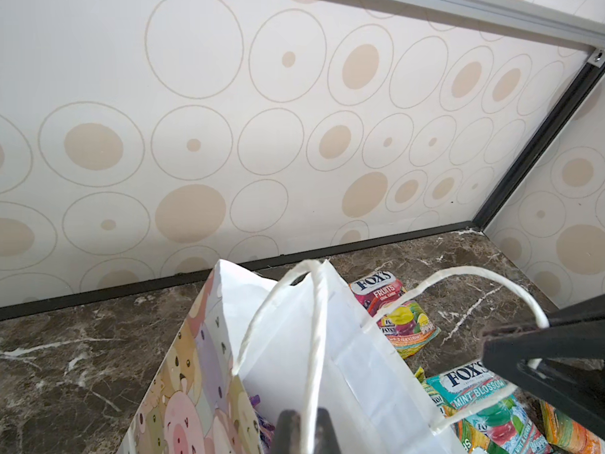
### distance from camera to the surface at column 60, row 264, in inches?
18.2

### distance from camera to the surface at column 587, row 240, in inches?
28.6

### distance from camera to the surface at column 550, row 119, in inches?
29.4

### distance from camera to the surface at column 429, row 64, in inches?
20.4

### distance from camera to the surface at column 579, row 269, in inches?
29.2

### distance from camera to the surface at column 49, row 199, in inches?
15.8

